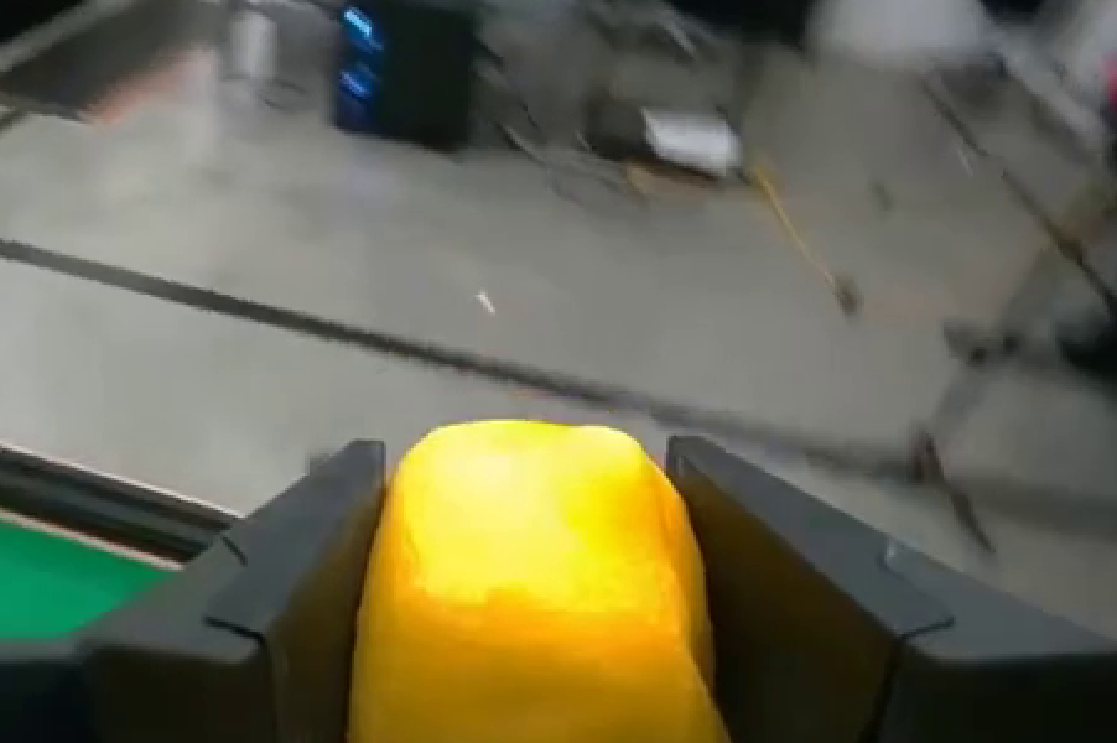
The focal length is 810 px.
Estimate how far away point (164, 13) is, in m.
3.45
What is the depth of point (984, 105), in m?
3.41
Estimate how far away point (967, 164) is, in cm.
304.3
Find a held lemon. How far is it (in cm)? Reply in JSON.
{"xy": [523, 593], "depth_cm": 7.9}
